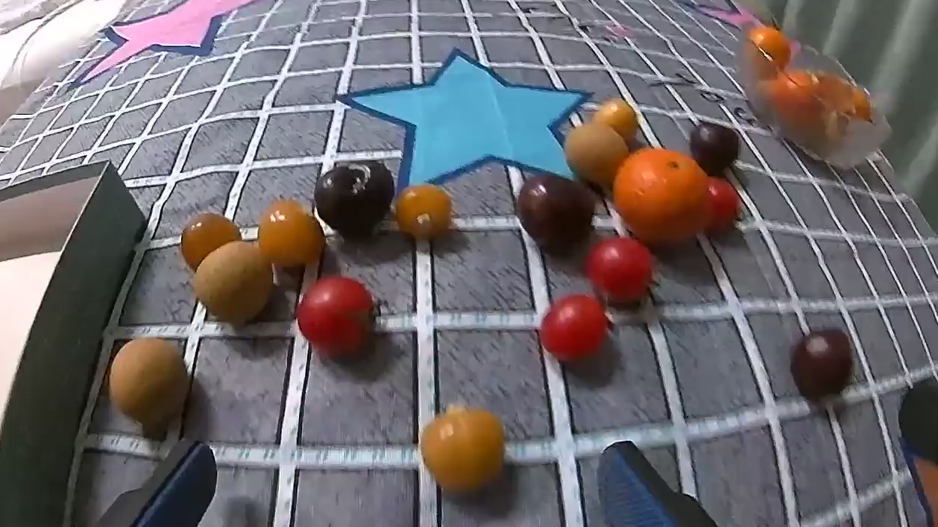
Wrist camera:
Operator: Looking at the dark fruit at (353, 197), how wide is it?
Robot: 2.7 cm
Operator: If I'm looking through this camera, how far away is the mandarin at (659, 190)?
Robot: 13.9 cm
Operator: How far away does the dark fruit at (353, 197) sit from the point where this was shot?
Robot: 15.1 cm
